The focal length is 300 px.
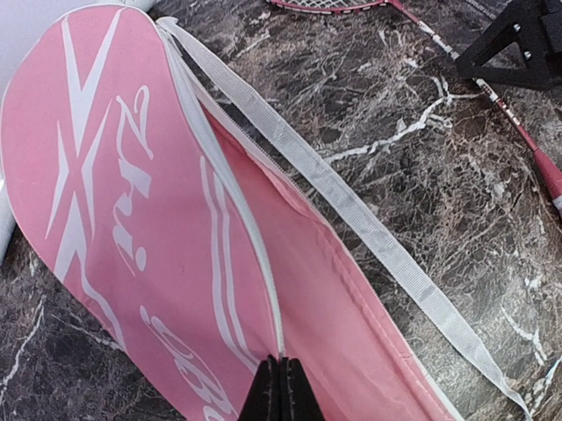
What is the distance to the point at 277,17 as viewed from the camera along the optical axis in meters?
0.279

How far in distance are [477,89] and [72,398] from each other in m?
0.479

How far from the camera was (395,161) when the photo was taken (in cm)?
21.4

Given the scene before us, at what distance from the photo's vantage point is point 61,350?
0.723ft

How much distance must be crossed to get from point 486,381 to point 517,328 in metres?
0.046

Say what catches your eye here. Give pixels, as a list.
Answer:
- pink bag (124,228)

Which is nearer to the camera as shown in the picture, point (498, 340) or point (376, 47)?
point (498, 340)

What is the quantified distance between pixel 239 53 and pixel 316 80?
8.7cm

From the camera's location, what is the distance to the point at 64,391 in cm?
20.8

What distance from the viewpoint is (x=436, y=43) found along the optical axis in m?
0.237

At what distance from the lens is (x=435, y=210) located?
7.81 inches

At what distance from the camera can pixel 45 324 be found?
0.759 feet

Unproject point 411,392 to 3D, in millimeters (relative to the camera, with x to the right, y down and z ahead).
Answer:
(94, 124, 165)

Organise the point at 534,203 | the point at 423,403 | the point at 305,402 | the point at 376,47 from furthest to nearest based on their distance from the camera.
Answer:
the point at 376,47, the point at 534,203, the point at 423,403, the point at 305,402

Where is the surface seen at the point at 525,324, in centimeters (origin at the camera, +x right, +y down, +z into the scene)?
(19.0, 8.5, 16.0)

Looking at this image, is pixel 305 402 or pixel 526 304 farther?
pixel 526 304

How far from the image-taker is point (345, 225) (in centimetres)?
20.8

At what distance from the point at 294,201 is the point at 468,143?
0.152 meters
